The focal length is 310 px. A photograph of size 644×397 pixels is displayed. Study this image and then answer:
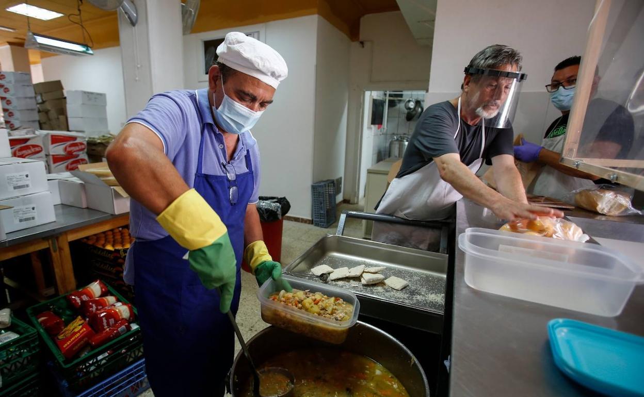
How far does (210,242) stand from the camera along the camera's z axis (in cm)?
80

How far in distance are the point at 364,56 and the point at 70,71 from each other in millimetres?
6866

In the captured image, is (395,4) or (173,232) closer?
(173,232)

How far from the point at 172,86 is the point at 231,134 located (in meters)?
2.62

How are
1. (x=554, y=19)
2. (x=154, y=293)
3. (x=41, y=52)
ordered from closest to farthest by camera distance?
(x=154, y=293) < (x=554, y=19) < (x=41, y=52)

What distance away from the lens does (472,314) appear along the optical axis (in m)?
0.62

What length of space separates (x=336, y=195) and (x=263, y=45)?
4561 mm

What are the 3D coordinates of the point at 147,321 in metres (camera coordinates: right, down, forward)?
(-0.66, 0.46, 1.17)

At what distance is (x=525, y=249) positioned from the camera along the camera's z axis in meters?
0.79

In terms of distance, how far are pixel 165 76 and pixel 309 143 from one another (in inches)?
79.9

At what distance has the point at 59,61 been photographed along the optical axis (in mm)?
7375

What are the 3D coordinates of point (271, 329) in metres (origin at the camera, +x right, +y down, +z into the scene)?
(-0.16, 0.41, 0.97)

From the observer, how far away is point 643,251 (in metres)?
1.04

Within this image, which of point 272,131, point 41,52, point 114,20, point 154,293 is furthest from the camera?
point 41,52

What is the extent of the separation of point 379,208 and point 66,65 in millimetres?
8846

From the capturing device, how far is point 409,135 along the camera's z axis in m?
7.29

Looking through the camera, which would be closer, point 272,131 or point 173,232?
point 173,232

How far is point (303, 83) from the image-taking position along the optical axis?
175 inches

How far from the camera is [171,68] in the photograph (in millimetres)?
3281

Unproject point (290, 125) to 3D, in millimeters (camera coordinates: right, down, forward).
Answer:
(-468, -1094, 4656)

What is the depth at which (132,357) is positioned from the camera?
1704 millimetres

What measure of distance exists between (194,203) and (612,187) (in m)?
2.20

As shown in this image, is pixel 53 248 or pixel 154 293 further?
pixel 53 248
